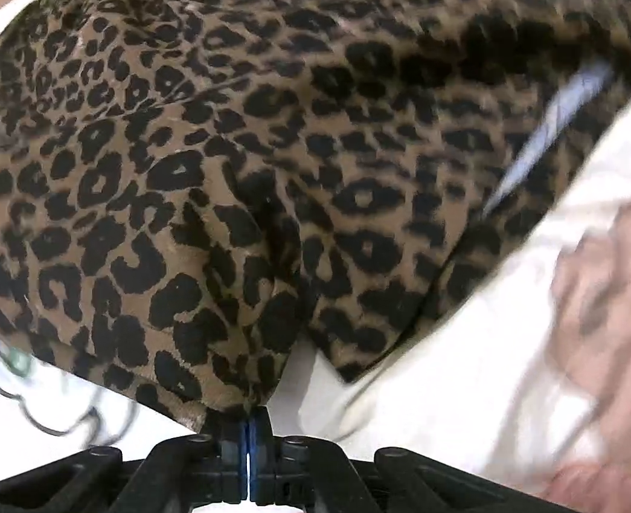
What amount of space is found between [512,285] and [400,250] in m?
0.056

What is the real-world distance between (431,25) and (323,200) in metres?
0.115

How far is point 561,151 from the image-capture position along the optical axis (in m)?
0.209

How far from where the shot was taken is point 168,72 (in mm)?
256

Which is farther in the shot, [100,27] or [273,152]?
[100,27]

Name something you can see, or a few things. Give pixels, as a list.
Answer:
- leopard-print garment (192, 163)

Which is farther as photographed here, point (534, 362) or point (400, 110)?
point (400, 110)

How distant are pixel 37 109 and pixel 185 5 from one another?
0.447 ft

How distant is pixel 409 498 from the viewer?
68 mm

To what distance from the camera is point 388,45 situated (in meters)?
0.216

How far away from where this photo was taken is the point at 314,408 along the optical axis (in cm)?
19.4

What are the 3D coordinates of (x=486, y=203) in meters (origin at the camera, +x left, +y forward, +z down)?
(-0.082, 0.205, -0.027)

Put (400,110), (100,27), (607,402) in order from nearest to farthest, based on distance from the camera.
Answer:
(607,402) < (400,110) < (100,27)

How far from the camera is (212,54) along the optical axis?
10.01 inches

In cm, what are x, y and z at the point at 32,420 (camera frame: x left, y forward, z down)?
(17.1, 22.2, 9.8)

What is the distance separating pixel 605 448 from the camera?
17.5 centimetres

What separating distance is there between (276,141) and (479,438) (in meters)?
0.165

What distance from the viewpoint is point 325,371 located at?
7.82 inches
